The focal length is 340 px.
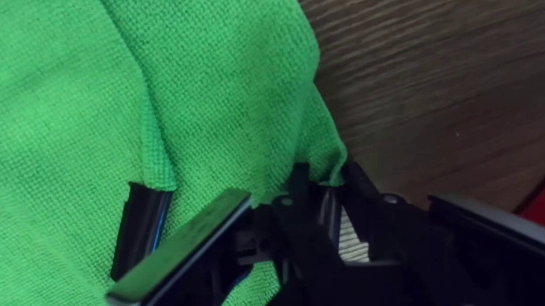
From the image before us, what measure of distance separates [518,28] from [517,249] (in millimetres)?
111

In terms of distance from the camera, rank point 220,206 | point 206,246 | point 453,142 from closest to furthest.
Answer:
1. point 206,246
2. point 220,206
3. point 453,142

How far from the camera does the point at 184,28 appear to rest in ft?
0.486

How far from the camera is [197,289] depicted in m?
0.099

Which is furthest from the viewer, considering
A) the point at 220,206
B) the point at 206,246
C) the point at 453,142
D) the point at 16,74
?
the point at 453,142

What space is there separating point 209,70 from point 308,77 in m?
0.045

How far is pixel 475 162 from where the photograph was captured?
0.582 ft

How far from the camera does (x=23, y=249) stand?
17.4 centimetres

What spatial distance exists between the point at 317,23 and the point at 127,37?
0.270 ft

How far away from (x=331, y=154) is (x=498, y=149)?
0.288 feet

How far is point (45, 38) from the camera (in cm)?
14.3

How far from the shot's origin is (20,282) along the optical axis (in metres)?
0.180

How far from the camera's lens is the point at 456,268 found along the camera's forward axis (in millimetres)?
84

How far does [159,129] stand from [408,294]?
0.410 feet

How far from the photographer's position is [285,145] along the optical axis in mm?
161

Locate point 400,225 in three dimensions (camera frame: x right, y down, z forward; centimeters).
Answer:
(4.0, 2.2, 10.6)

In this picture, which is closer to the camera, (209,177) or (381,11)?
(381,11)

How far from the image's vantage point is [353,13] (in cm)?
14.9

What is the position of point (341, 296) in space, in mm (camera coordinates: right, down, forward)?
(16, 32, 77)

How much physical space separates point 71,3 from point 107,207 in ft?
0.308

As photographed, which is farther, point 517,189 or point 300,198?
point 517,189

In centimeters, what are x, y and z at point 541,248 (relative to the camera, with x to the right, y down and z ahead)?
(7.3, 2.6, 9.4)
